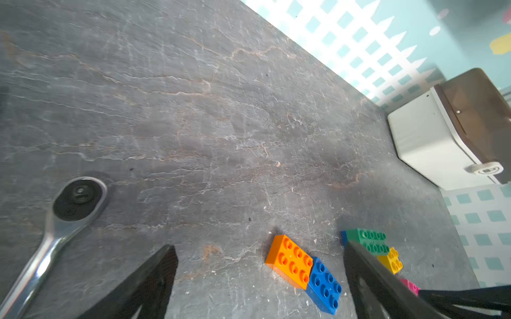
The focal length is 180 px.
Measure how far the orange brick at (288, 260) sits above or below the gripper's centerline in the wrist view.
=> 9.3 cm down
Identify whether the green brick at (375, 244) is left or right of the gripper in the image.
=> right
Which way, and how far, should the hand shift sideways to be centered on the orange brick at (288, 260)?
=> 3.3 cm to the right
